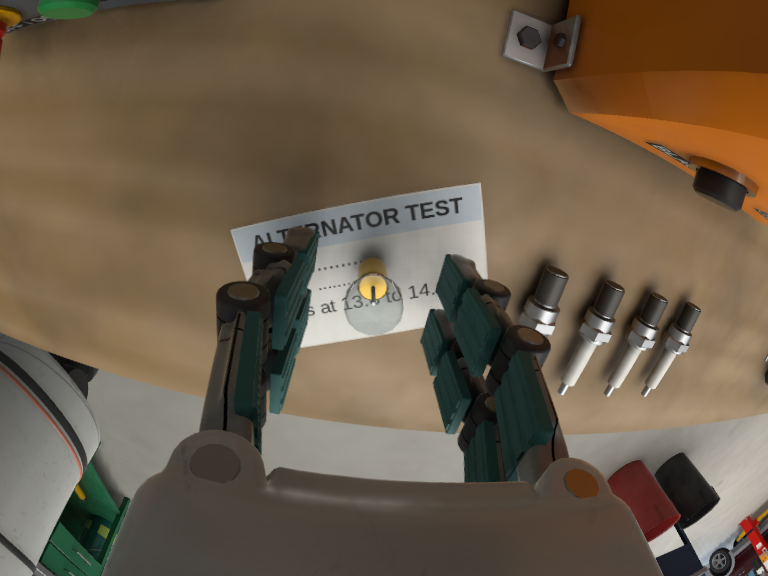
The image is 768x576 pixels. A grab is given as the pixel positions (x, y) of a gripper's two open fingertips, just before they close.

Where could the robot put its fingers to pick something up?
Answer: [[597, 351], [642, 359]]

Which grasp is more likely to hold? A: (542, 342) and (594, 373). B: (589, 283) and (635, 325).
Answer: A

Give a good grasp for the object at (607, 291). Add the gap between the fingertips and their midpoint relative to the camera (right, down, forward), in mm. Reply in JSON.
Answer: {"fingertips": [[541, 341], [612, 343]], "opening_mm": 60, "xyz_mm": [126, 35, 210]}

